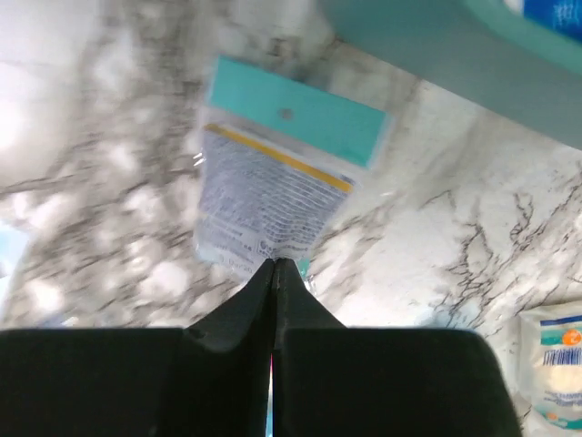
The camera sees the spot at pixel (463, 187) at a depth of 17.8 centimeters.
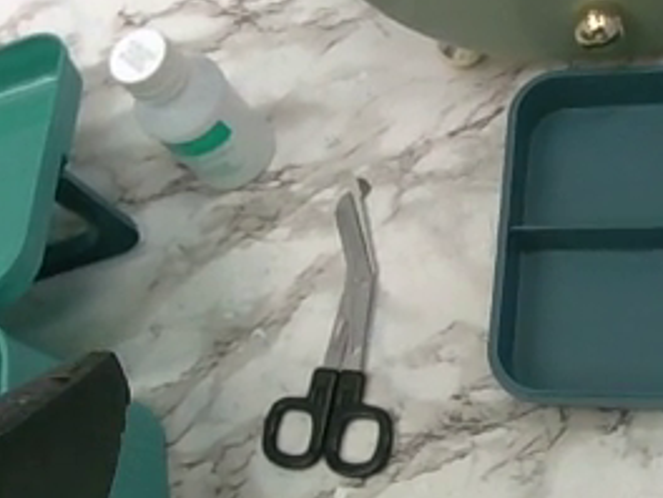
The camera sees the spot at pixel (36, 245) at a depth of 42.2 centimeters.
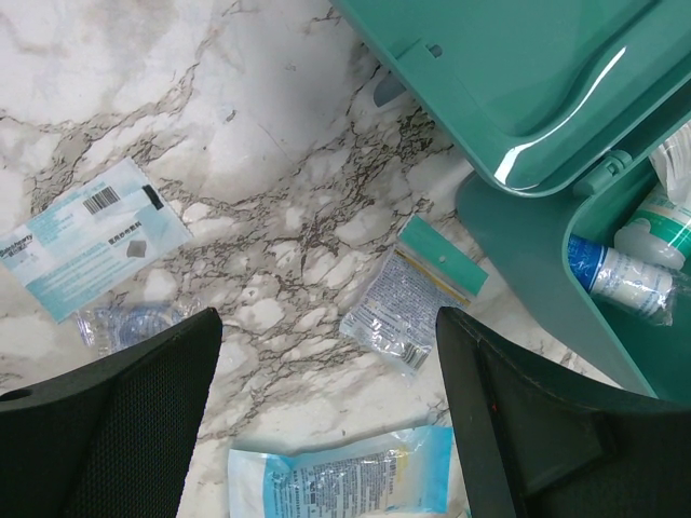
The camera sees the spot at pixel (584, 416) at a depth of 5.9 centimeters.
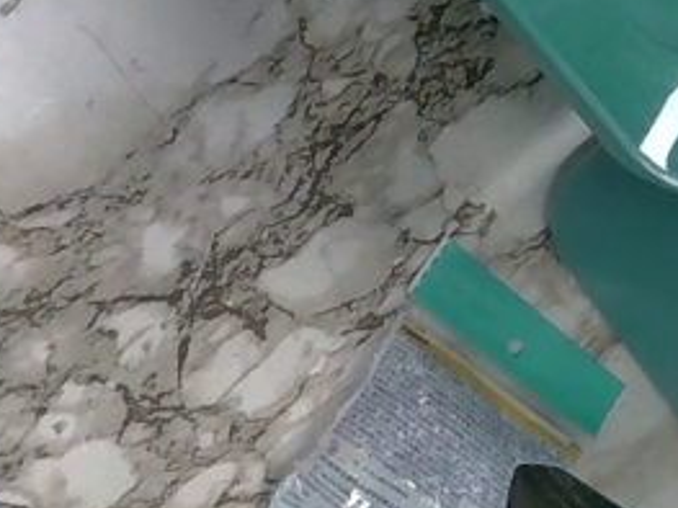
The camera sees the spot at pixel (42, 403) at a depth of 27.7 centimeters.
